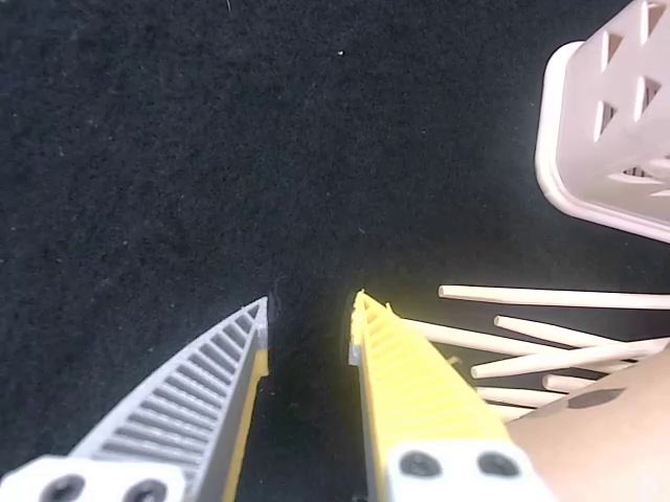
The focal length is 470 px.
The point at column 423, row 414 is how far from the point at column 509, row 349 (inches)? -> It comes to 3.5 inches.
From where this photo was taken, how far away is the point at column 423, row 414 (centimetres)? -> Roughly 8.6 centimetres from the viewpoint.
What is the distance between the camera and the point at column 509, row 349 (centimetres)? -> I'd estimate 16.2 centimetres.
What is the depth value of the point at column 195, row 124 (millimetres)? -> 155 millimetres, roughly.
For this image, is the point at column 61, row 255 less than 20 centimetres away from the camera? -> yes
